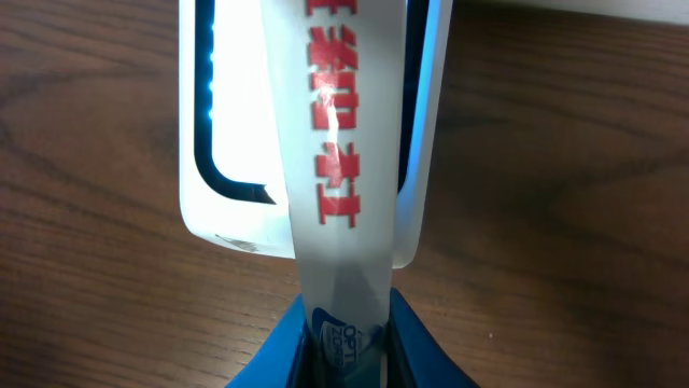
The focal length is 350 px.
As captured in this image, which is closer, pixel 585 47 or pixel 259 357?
pixel 259 357

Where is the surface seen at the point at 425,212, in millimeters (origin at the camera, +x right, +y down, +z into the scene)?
(44, 10, 180)

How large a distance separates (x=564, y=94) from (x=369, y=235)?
17.4cm

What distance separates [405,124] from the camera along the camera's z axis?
0.361ft

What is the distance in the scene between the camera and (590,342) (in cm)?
16.8

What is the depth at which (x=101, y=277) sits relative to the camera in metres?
0.19

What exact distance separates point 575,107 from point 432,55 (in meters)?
0.12

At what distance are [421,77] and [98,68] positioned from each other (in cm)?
19.6

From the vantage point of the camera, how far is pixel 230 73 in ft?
0.38

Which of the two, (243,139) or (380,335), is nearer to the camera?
(380,335)

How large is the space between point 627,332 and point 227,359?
19.7 centimetres

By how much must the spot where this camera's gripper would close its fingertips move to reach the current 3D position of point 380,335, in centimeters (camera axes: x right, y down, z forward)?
(0.8, -0.5, -2.2)

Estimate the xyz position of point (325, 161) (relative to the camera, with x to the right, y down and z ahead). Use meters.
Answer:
(-0.003, -0.005, 0.061)

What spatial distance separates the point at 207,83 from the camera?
0.388ft

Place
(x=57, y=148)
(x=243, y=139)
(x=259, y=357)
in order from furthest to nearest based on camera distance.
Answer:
(x=57, y=148)
(x=243, y=139)
(x=259, y=357)

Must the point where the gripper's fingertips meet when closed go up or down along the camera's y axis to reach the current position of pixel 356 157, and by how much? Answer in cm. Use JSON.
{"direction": "up", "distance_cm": 4.1}

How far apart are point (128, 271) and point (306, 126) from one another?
175 mm

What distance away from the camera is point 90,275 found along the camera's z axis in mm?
187

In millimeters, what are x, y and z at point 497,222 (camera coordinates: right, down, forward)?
(80, 15, 177)

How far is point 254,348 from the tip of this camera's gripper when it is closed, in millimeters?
104

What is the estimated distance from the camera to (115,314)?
0.603 ft

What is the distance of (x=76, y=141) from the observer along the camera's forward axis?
19.8 cm

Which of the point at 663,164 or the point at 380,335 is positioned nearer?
the point at 380,335

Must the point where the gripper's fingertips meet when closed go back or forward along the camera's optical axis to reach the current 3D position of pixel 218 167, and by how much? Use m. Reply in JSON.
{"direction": "forward", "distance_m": 0.028}

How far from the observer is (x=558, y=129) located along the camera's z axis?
182mm

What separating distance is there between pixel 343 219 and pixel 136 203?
170 millimetres

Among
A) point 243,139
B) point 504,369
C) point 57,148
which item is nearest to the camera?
point 243,139
